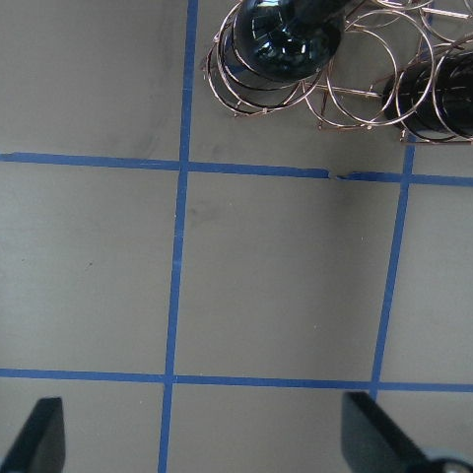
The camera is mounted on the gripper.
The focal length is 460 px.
**How far forward along the gripper's pointing direction does the bottle located at (455,84) sit relative to the gripper's fingertips?**
19.7 centimetres.

**The bottle located at (455,84), left of the hand or right of it?**
Right.

**In the wrist-mounted camera's frame, is an up or a down shift needed to point at the bottle located at (455,84)?**
Up.

